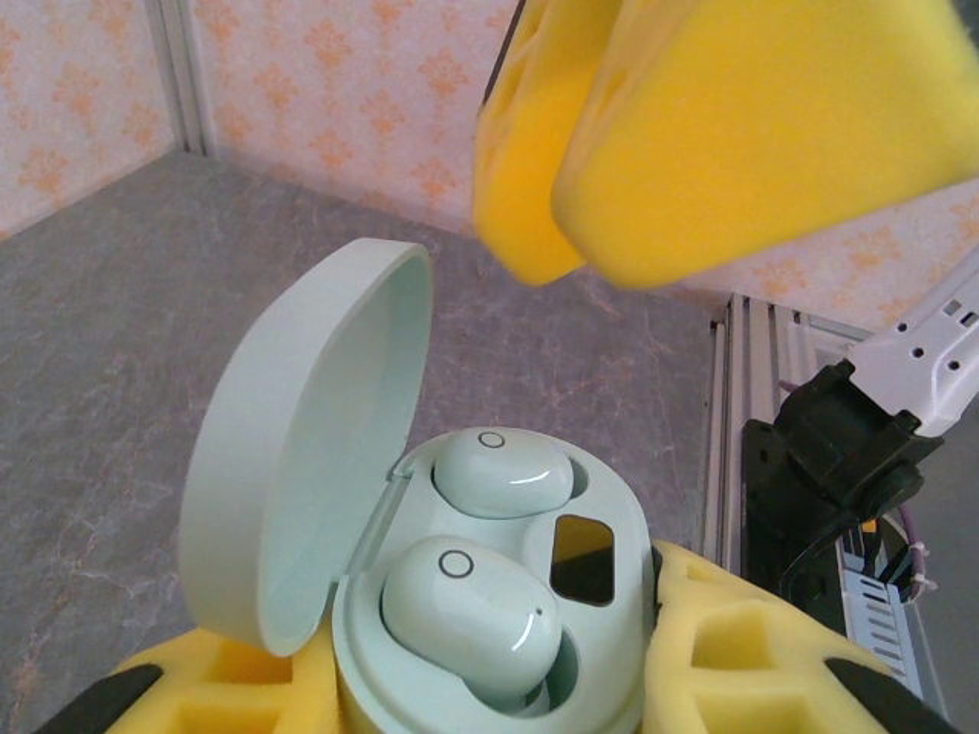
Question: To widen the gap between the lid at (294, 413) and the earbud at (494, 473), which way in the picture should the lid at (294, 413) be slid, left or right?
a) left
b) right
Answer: a)

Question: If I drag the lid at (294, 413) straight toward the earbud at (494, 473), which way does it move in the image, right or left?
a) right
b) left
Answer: a)

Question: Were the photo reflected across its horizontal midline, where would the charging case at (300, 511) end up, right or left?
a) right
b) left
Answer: b)

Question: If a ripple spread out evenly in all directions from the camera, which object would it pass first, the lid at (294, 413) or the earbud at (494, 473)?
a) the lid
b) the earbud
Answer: a)

